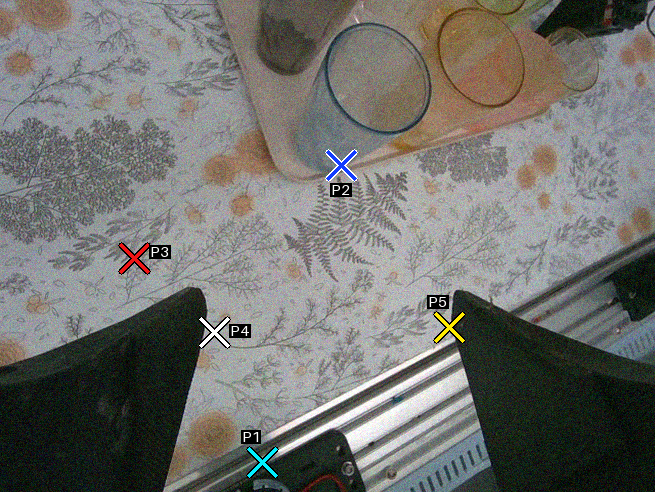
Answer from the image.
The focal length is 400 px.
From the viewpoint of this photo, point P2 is 0.39 m away.
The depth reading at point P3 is 0.35 m.
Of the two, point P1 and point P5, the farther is point P5.
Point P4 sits 0.37 m from the camera.
